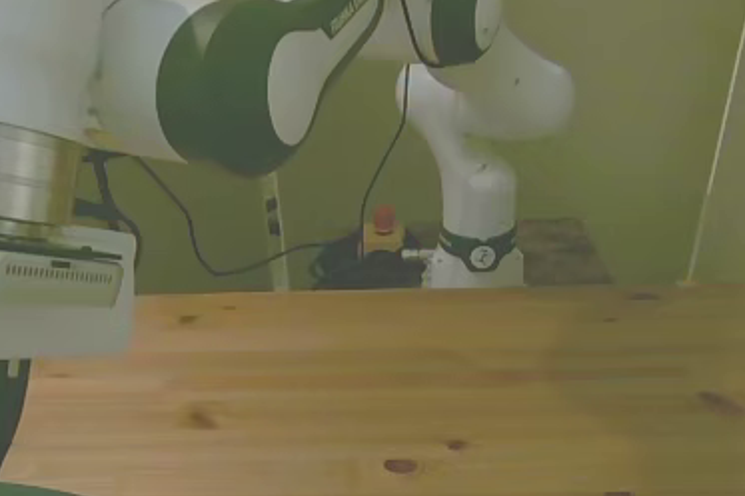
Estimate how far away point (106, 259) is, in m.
0.477
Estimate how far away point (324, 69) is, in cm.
47.6
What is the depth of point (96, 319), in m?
0.481
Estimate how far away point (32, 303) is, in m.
0.442
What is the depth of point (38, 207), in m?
0.403
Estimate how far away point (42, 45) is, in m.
0.385
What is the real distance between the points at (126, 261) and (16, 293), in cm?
7.6
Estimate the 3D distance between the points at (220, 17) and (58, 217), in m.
0.136
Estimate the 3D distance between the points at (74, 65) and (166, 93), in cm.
4.8
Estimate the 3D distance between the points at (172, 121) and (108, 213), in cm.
9.0
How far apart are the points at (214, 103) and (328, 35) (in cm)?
11.0
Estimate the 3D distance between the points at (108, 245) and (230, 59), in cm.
14.2
